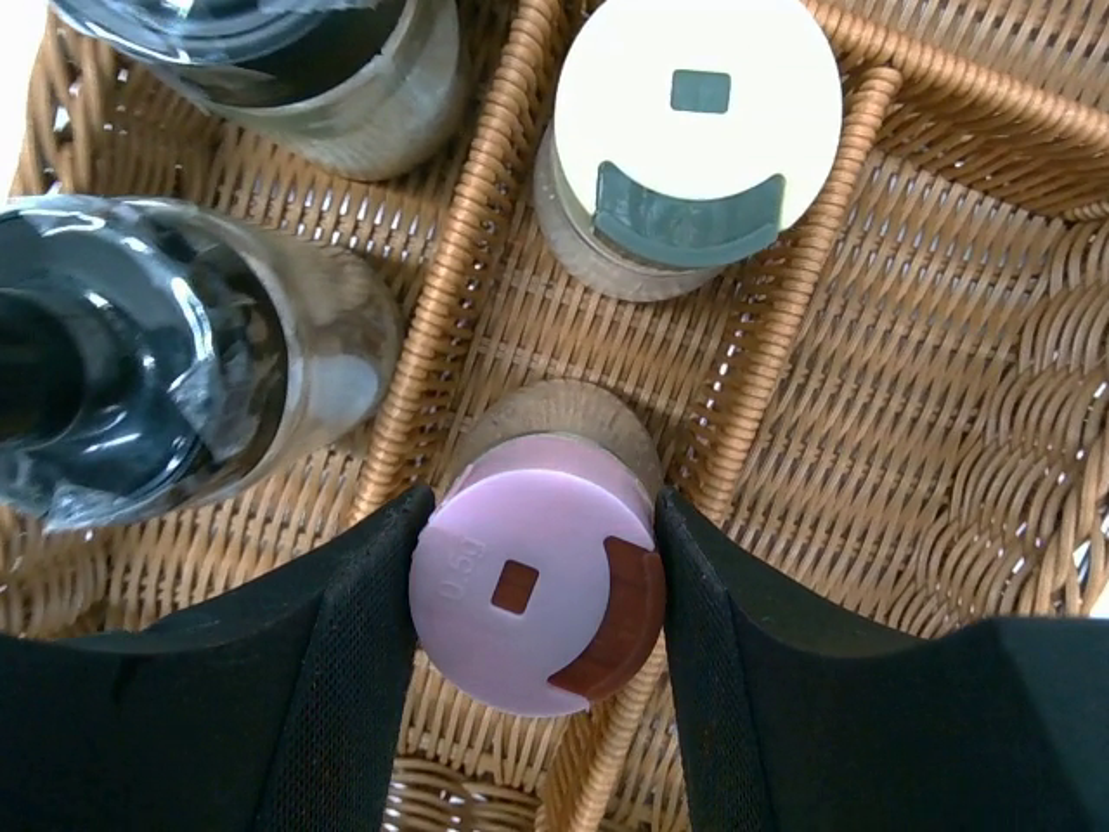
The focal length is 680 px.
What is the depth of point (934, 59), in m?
0.16
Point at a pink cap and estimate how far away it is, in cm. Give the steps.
Position in the image: (538, 588)
Endpoints: (514, 441), (556, 715)
Apparent span = √((556 − 514)² + (715 − 441)²) = 277 px
Real span ≈ 4.8 cm
Depth = focal length × real span / apparent span = 680 × 4.8 / 277 = 11.8 cm
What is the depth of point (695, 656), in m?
0.10
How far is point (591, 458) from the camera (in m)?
0.12
